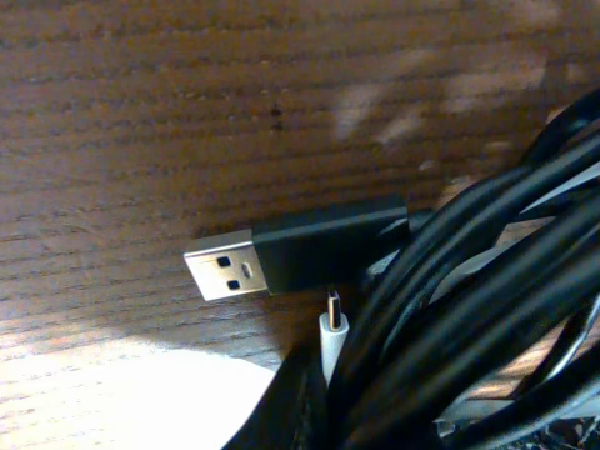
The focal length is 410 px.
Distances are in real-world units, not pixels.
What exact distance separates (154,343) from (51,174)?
3.9 centimetres

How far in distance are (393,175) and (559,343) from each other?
0.077 meters

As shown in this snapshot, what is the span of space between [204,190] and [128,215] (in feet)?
0.044

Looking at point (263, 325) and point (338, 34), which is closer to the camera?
point (338, 34)

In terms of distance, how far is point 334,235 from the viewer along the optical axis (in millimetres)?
73

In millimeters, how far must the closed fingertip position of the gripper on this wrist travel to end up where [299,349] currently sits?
11

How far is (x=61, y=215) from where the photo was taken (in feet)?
0.229

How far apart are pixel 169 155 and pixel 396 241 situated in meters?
0.042

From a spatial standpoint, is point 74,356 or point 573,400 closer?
point 573,400

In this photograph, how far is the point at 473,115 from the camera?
0.241 ft

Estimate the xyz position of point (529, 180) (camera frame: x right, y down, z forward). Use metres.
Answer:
(0.039, -0.008, 0.066)

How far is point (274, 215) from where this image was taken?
0.251ft

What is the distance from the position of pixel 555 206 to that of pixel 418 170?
25mm

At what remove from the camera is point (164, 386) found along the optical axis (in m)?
0.092

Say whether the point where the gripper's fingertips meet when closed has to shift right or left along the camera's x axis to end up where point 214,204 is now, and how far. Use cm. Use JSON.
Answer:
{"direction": "left", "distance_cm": 2.3}

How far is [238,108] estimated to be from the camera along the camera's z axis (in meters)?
0.066

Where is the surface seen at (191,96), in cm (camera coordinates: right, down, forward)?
(-1.6, -2.0, 6.4)

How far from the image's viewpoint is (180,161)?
0.226ft

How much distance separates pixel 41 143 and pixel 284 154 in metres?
0.036

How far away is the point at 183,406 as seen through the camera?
0.316 ft

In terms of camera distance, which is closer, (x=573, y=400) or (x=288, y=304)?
(x=573, y=400)

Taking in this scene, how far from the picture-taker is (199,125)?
66mm

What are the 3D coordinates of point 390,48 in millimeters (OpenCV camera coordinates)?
(15, -29, 65)

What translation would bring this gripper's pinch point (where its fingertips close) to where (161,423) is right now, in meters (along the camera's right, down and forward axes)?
(-0.040, 0.013, 0.003)
